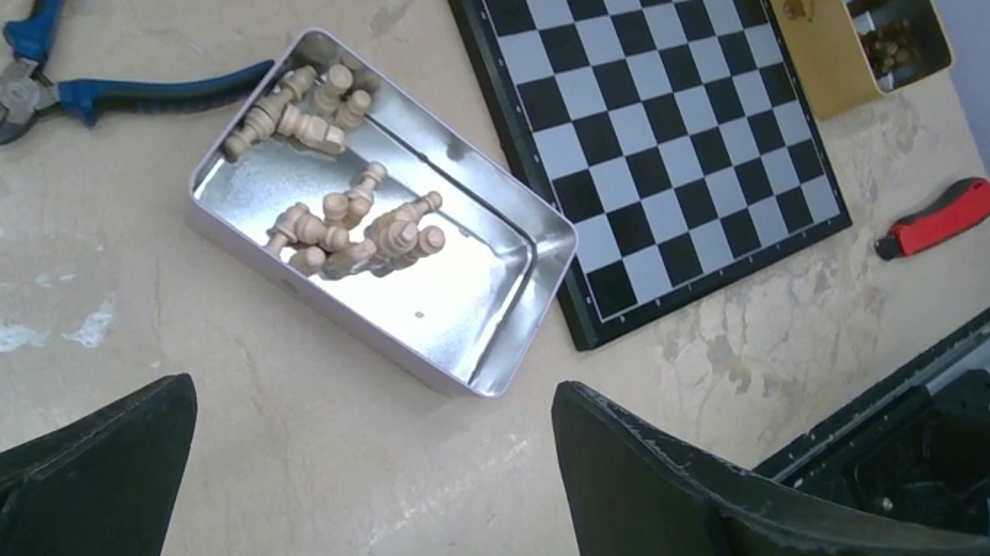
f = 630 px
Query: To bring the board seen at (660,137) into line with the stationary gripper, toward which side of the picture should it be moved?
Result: Left.
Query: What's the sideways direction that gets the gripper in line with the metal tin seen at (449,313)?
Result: Right.
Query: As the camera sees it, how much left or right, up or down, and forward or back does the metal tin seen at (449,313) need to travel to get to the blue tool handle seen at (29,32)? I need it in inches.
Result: 8.1 inches left, then 5.4 inches up, then 3.2 inches back.
